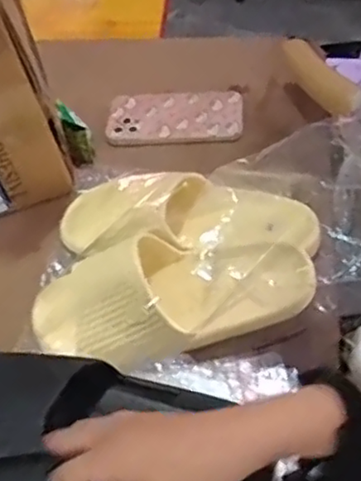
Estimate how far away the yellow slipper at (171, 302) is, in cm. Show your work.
Opposite edges: (37, 342), (304, 253)
Actual size parallel to the image plane ≈ 26.0 cm
Apparent size = sqrt((304 - 37)^2 + (342 - 253)^2) = 281 px
Focal length ≈ 640 px
Distance = focal length * actual size / apparent size = 640 * 26.0 / 281 = 59.2 cm
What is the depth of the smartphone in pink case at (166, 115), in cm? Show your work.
Opposite edges: (106, 122), (243, 115)
Actual size parallel to the image plane ≈ 16.6 cm
Apparent size = sqrt((243 - 106)^2 + (122 - 115)^2) = 137 px
Distance = focal length * actual size / apparent size = 640 * 16.6 / 137 = 77.5 cm
